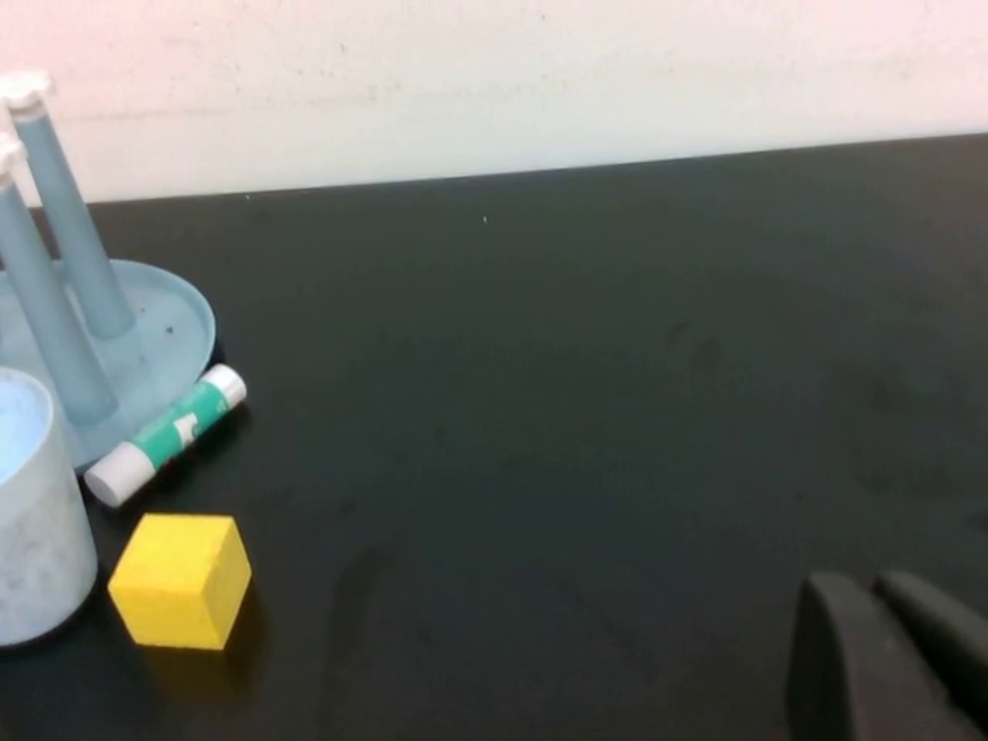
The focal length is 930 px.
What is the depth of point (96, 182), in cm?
51.1
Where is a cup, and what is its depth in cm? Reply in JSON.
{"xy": [47, 539], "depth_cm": 29.2}
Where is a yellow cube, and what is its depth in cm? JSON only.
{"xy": [179, 579], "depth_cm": 28.8}
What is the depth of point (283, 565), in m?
0.321
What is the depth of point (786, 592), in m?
0.307
